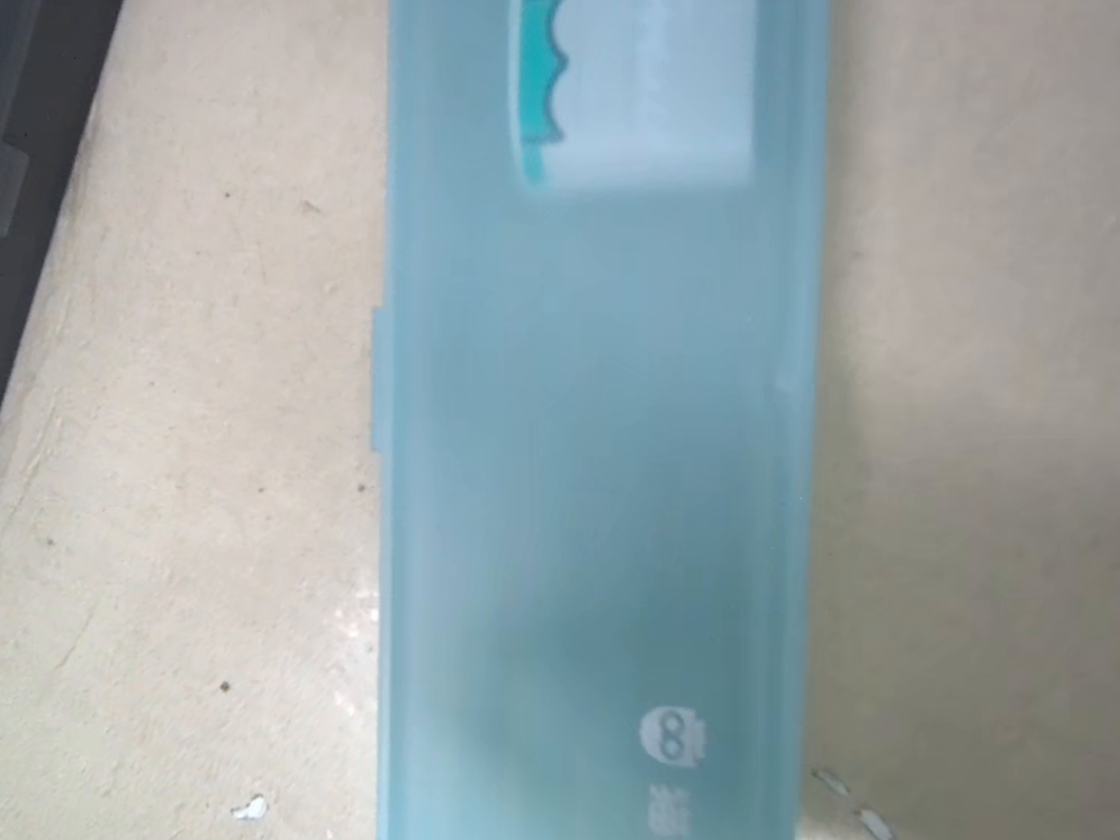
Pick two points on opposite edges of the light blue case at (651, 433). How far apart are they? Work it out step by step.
True size ≈ 7.9 cm
Opposite edges: (373, 423), (812, 439)
Size in the image = √((812 − 373)² + (439 − 423)²) = 439 px
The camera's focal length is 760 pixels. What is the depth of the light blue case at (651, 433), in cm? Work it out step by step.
Distance from the camera = focal length × true size ÷ size in the image = 760 × 7.9 ÷ 439 = 13.7 cm
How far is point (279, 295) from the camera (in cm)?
16.4
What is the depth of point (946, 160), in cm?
12.8
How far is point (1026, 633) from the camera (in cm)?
12.7
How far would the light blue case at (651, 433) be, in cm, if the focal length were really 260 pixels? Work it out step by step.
Distance from the camera = focal length × true size ÷ size in the image = 260 × 7.9 ÷ 439 = 4.7 cm
